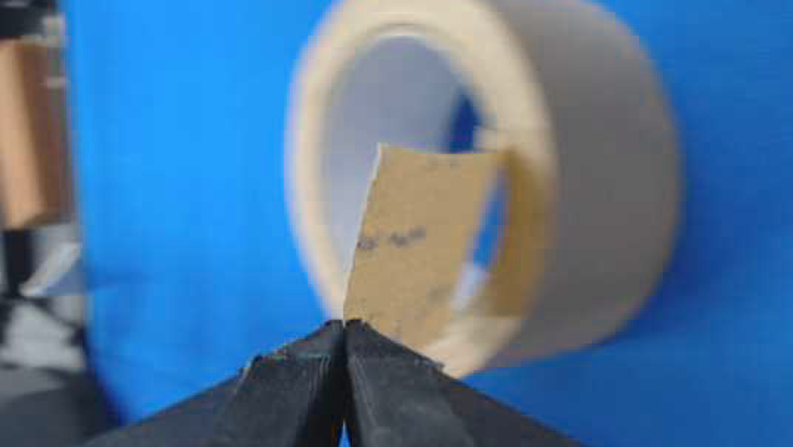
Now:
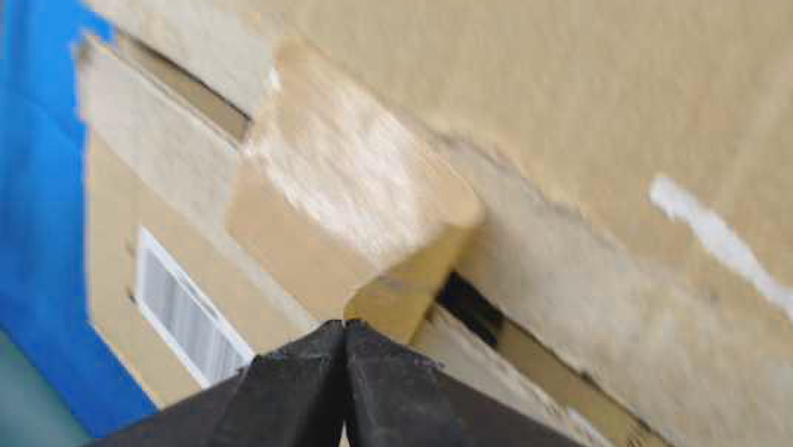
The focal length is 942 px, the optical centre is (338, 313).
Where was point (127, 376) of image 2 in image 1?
out of view
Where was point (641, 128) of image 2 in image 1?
out of view
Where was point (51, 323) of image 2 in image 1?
out of view
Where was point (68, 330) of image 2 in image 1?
out of view
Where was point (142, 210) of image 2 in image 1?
out of view
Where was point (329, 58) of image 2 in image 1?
out of view
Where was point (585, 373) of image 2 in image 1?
out of view
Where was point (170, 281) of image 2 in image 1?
out of view
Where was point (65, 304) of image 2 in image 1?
out of view
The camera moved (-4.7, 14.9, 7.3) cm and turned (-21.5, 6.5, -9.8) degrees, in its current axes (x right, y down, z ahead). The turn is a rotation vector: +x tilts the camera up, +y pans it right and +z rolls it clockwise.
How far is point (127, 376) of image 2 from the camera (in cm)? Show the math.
Same point in image 1: out of view, so can't triangulate
Depth by eye ≈ 53.8 cm
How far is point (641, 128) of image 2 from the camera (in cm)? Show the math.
Same point in image 1: out of view, so can't triangulate
Depth by eye ≈ 13.8 cm
